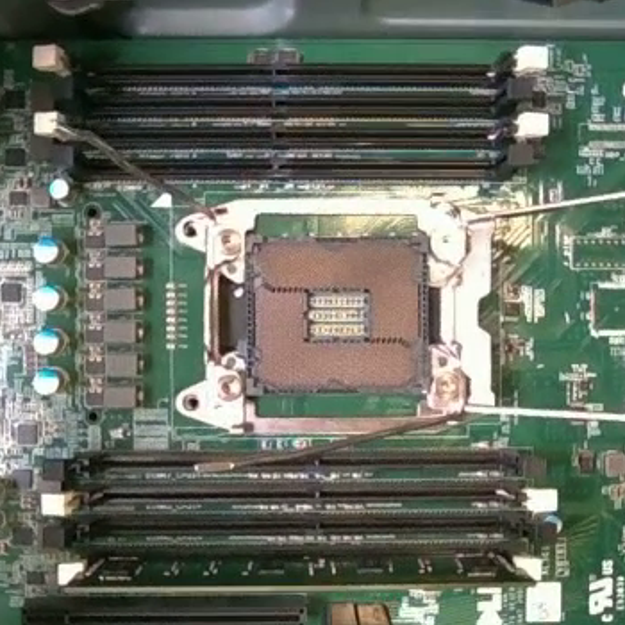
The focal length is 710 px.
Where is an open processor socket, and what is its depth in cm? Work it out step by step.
Pixel: (334, 311)
Opposite edges: (207, 316), (478, 313)
Size in the image = √((478 − 207)² + (316 − 313)²) = 271 px
Physical size ≈ 8.7 cm
Depth = focal length × physical size ÷ size in the image = 710 × 8.7 ÷ 271 = 22.8 cm
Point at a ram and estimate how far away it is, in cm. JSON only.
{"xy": [300, 568], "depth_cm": 22.4}
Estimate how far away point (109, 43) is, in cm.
22.9
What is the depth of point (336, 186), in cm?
23.1
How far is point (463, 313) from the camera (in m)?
0.223
